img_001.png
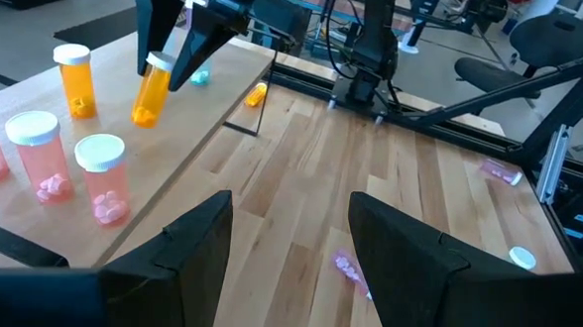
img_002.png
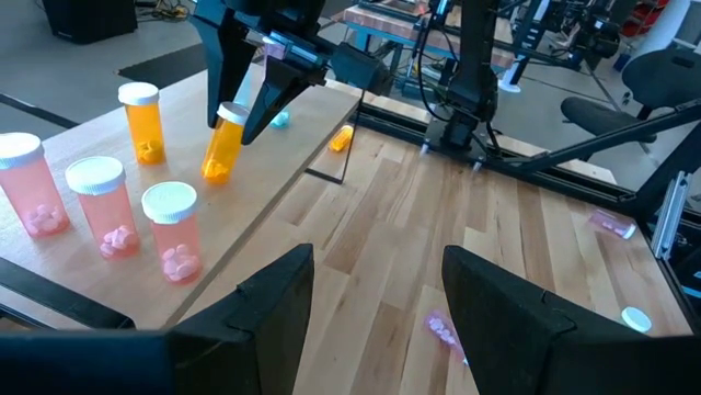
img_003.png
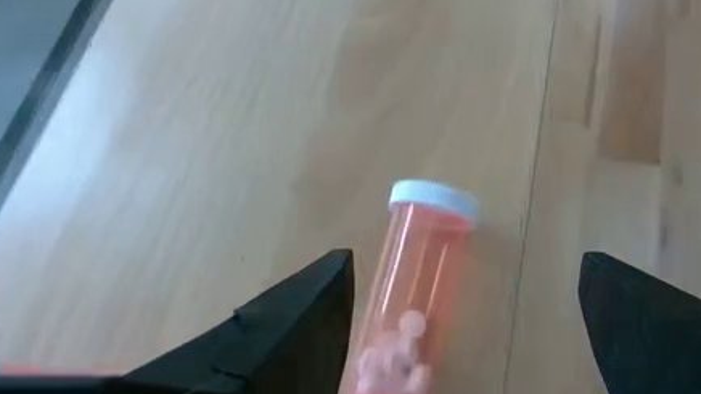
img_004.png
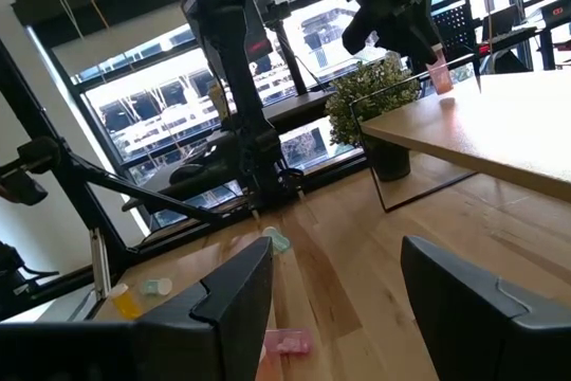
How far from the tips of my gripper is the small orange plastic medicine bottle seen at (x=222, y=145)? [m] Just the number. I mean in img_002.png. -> 0.213
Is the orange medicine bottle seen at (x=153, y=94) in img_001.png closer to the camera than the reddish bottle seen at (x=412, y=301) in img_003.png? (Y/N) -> N
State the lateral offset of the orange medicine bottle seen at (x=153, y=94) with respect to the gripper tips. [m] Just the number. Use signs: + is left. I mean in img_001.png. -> +0.109
